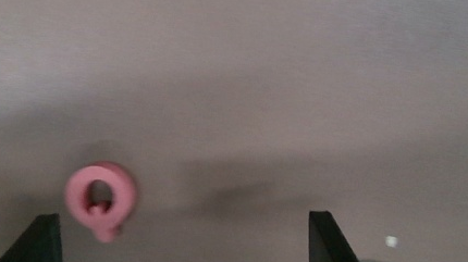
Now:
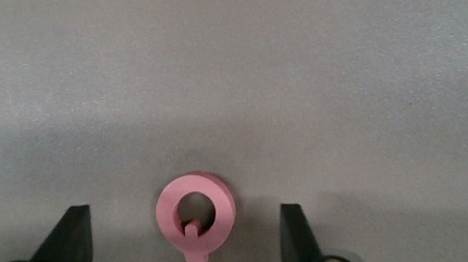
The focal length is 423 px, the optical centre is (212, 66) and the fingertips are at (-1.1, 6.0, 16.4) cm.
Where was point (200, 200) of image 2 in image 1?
[103, 184]
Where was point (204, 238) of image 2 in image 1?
[108, 215]
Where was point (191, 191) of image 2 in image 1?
[91, 179]
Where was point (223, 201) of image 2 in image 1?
[119, 184]
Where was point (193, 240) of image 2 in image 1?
[99, 218]
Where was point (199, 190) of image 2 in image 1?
[98, 178]
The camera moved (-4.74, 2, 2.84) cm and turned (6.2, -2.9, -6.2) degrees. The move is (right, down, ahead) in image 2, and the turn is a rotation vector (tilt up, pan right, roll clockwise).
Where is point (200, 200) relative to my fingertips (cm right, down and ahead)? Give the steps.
Same point in image 1: (103, 184)
Lens distortion: small
With the camera's turn undone = (103, 184) rotated by (-6.2, 2.9, 6.2) degrees = (107, 221)
Parallax in x = 107 − 200 = -93 px
Pixels from centre = 107 − 212 = -105 px
Depth = (focal length × move right − pixels from centre × move ahead) ÷ parallax = (423 × (-4.74) − (-105) × 2.84) ÷ (-93) = (-2005.02 − (-298.2)) ÷ (-93) = -1706.82 ÷ (-93) = 18.4 cm
Right of the camera = (x − centre x) × depth ÷ focal length = (200 − 212) × 18.4 ÷ 423 = -0.5 cm
Down from the camera = (y − centre y) × depth ÷ focal length = (200 − 66) × 18.4 ÷ 423 = 5.8 cm
Offset = (right, down, depth) − fingertips = (-0.5, 5.8, 18.4) − (-1.1, 6.0, 16.4) = (0.6, -0.2, 2.0) cm
Between the fingers? no
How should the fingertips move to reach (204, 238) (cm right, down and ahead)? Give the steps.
Same point in image 1: (108, 215)
Lens distortion: small
With the camera's turn undone = (108, 215) rotated by (-6.2, 2.9, 6.2) degrees = (108, 255)
Parallax in x = 108 − 204 = -96 px
Pixels from centre = 108 − 212 = -104 px
Depth = (focal length × move right − pixels from centre × move ahead) ÷ parallax = (423 × (-4.74) − (-104) × 2.84) ÷ (-96) = (-2005.02 − (-295.36)) ÷ (-96) = -1709.66 ÷ (-96) = 17.8 cm
Right of the camera = (x − centre x) × depth ÷ focal length = (204 − 212) × 17.8 ÷ 423 = -0.3 cm
Down from the camera = (y − centre y) × depth ÷ focal length = (238 − 66) × 17.8 ÷ 423 = 7.2 cm
Offset = (right, down, depth) − fingertips = (-0.3, 7.2, 17.8) − (-1.1, 6.0, 16.4) = (0.8, 1.2, 1.4) cm
Between the fingers? maybe
